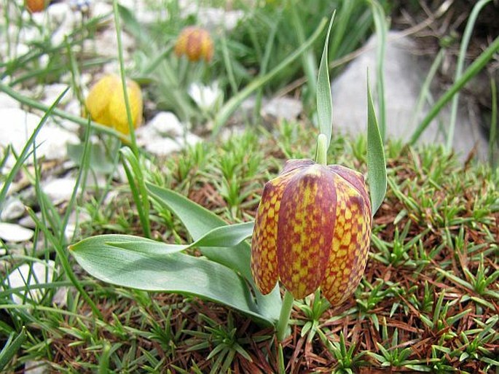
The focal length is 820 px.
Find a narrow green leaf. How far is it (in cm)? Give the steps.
Pixel: (163, 273)
Opposite edges: (70, 248), (271, 321)
Apparent span = sqrt((271 - 70)**2 + (321 - 248)**2) = 214 px
Physical span ~ 6.4 cm
Distance = focal length * physical span / apparent span = 820 * 6.4 / 214 = 24.5 cm
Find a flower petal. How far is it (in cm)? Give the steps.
Pixel: (305, 230)
Opposite edges: (296, 297), (314, 164)
Apparent span = sqrt((314 - 296)**2 + (297 - 164)**2) = 134 px
Physical span ~ 3.6 cm
Distance = focal length * physical span / apparent span = 820 * 3.6 / 134 = 22.0 cm
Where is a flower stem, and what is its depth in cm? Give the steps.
Pixel: (285, 316)
Opposite edges: (280, 341), (289, 291)
Apparent span = sqrt((289 - 280)**2 + (341 - 291)**2) = 51 px
Physical span ~ 1.6 cm
Distance = focal length * physical span / apparent span = 820 * 1.6 / 51 = 25.7 cm
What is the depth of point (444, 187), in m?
0.34
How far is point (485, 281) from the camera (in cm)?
27.5
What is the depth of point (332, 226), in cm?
21.9
